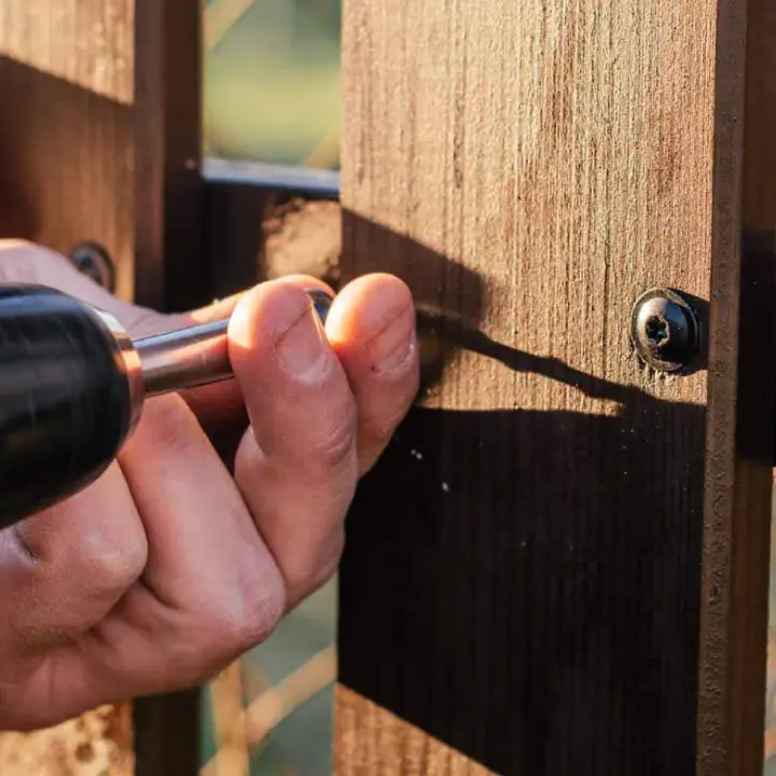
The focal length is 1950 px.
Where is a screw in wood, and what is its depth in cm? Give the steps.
Pixel: (665, 330)
Edge pixels: (653, 289), (677, 371)
Size in pixels = sqrt((677 - 653)^2 + (371 - 289)^2) = 85 px
True size: about 1.4 cm
Distance from the camera = focal length * true size / size in pixels = 1950 * 1.4 / 85 = 32.1 cm
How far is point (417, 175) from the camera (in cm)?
34.4
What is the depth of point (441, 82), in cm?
33.9
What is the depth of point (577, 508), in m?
0.327
